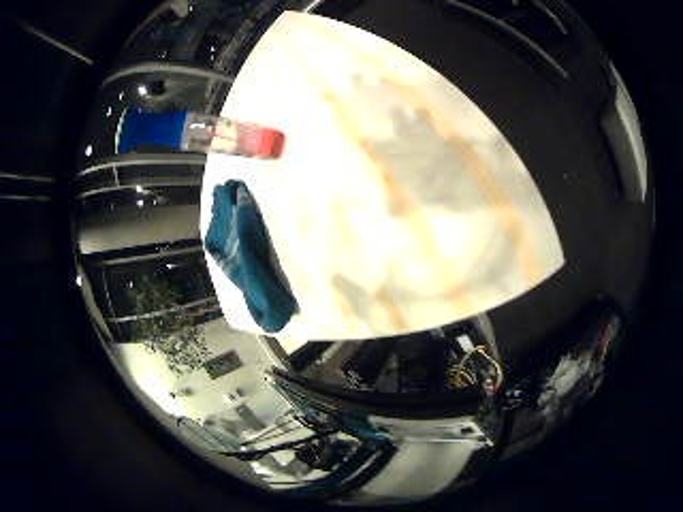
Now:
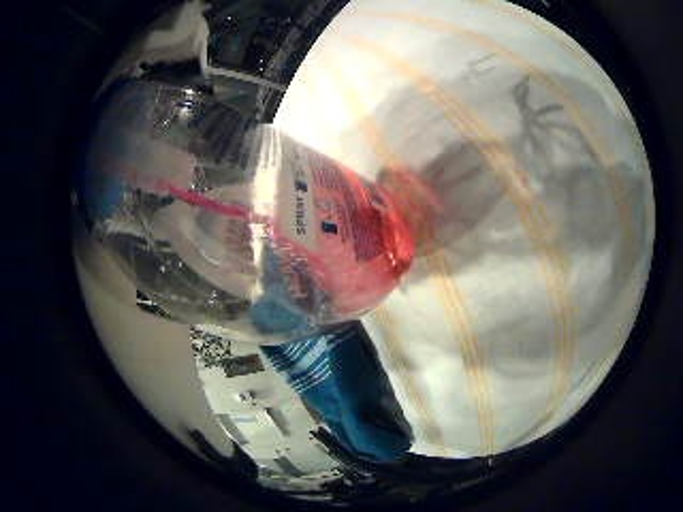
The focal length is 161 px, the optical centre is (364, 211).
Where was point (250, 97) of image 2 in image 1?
[200, 90]
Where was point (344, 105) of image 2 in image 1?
[255, 99]
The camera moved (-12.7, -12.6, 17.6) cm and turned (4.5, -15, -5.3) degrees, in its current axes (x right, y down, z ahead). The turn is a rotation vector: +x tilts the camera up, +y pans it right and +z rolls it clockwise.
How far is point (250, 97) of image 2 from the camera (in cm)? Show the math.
Match in image 1: (200, 90)
Lens distortion: too large to triangulate
Estimated depth ≈ 197.8 cm
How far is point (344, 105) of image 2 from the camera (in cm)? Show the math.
Match in image 1: (255, 99)
Lens distortion: too large to triangulate
Estimated depth ≈ 19.2 cm
